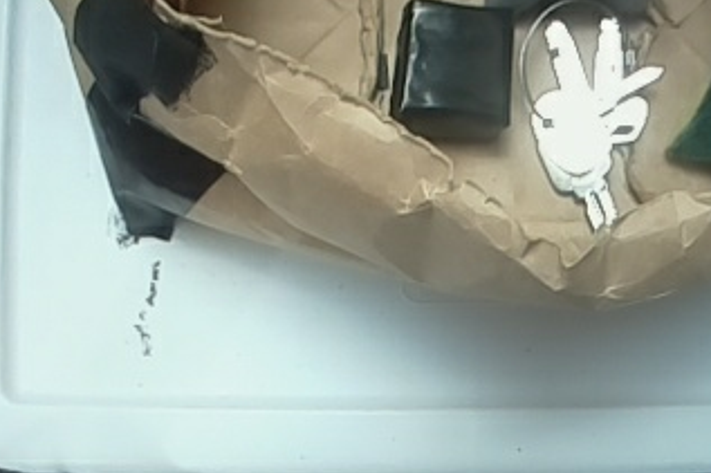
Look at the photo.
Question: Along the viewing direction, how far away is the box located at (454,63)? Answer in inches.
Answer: around 10.5 in

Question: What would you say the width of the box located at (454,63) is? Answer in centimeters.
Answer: around 4.2 cm

